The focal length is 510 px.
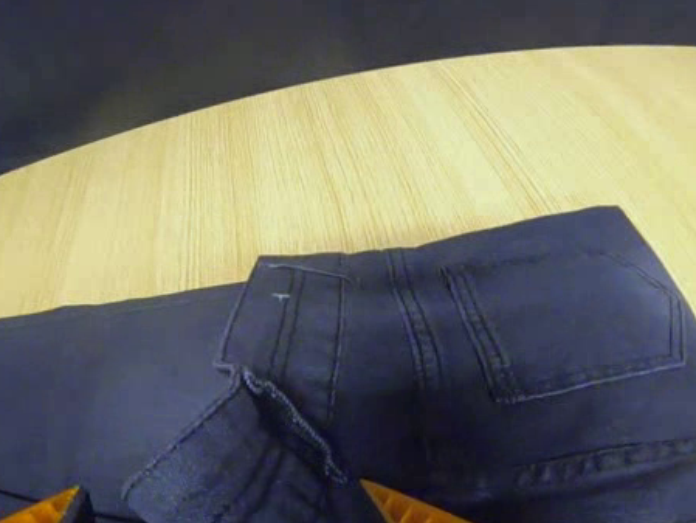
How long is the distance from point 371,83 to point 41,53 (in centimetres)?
33.1

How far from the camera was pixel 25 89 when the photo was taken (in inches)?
16.49

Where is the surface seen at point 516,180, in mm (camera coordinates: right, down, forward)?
(131, -69, 360)

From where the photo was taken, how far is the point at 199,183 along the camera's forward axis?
1.356 ft

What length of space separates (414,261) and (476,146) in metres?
0.154

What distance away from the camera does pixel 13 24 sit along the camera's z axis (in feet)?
1.135

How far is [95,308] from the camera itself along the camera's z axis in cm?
32.5

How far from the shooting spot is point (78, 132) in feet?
1.596

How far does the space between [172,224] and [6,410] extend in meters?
0.213

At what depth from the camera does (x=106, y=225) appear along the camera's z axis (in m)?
0.402

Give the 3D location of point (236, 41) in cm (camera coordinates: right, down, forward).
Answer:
(-9.2, -23.9, 42.3)

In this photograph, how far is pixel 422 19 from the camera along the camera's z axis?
0.429m

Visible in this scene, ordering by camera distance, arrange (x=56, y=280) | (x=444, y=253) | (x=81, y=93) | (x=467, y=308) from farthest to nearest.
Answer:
(x=81, y=93) > (x=56, y=280) > (x=444, y=253) > (x=467, y=308)

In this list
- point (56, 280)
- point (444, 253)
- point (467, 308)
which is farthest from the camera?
point (56, 280)

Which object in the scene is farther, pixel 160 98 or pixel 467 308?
pixel 160 98

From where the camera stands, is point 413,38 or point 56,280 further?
point 413,38

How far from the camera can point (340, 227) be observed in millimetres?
354

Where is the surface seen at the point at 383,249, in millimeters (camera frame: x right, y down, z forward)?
(24, -9, 335)

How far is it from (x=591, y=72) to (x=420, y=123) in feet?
0.738

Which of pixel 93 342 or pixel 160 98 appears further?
pixel 160 98

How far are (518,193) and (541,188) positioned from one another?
0.021m

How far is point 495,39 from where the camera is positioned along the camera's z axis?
459 millimetres

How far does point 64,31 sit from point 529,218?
0.441 metres
